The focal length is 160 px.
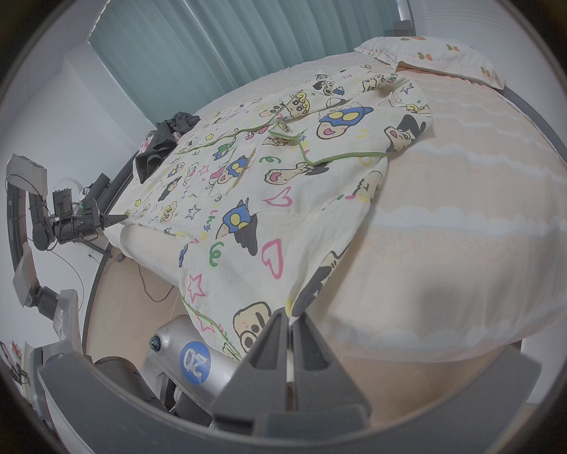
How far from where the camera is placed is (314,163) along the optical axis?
4.89 inches

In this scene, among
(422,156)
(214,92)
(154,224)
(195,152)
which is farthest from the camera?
(214,92)

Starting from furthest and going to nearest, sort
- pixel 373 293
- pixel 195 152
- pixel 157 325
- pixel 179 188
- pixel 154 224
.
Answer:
1. pixel 157 325
2. pixel 195 152
3. pixel 179 188
4. pixel 154 224
5. pixel 373 293

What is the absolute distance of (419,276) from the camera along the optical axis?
0.227 feet

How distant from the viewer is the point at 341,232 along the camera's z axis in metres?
0.089

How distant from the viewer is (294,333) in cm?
6.5

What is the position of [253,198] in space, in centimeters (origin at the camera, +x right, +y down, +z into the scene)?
(-2.7, -2.5, 13.7)

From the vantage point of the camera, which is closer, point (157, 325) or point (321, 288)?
point (321, 288)

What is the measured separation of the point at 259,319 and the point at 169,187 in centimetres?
32.4

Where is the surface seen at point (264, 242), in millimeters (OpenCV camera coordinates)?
(-13, 11, 107)

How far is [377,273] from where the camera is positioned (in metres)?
0.082

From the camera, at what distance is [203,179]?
0.215m

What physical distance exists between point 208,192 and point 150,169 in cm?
52.6

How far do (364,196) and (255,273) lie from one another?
0.089 meters

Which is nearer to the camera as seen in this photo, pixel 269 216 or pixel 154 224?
pixel 269 216

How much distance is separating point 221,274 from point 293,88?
41.4 centimetres

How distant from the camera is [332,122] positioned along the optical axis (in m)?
0.126

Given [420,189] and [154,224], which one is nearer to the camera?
[420,189]

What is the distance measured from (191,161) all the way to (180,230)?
20.2 centimetres

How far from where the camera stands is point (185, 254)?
0.132 metres

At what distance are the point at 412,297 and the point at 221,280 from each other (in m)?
0.126

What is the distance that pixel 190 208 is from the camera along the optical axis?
7.38 inches

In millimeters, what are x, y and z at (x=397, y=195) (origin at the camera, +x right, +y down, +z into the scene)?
(83, -23, 97)
